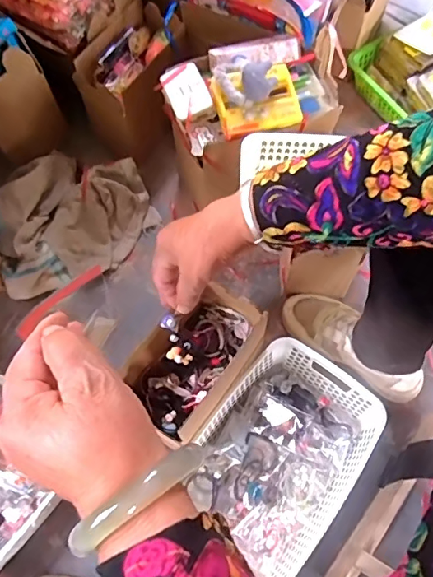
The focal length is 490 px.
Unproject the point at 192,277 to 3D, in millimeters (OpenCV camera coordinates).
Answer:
(-20, -9, 418)

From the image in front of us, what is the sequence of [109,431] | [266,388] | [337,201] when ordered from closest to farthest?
1. [109,431]
2. [337,201]
3. [266,388]

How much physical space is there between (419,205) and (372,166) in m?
0.042

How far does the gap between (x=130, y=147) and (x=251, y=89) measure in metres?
0.304

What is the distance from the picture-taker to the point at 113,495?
232 millimetres

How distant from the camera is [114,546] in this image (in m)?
0.226

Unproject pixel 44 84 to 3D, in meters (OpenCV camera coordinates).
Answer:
(-0.293, -0.350, 0.865)

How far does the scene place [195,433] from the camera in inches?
26.36

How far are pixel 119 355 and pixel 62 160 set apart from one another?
1.232ft

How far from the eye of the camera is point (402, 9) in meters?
1.141

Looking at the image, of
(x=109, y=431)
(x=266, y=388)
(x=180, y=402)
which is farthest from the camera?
(x=266, y=388)

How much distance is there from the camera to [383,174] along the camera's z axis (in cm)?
32.7

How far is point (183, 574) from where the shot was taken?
0.705 feet

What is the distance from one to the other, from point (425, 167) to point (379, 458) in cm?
53.8

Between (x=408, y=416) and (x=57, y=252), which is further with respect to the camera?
(x=57, y=252)

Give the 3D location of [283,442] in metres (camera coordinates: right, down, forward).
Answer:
(0.096, 0.217, 0.690)

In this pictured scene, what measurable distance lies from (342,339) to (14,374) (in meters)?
0.553

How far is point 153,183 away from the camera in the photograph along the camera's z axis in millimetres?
957

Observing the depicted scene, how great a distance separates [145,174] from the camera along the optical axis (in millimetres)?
941

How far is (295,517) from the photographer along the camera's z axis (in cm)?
65.8

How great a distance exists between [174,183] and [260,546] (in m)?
0.660

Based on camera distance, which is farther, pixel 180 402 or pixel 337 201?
pixel 180 402

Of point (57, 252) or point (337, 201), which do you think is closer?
point (337, 201)
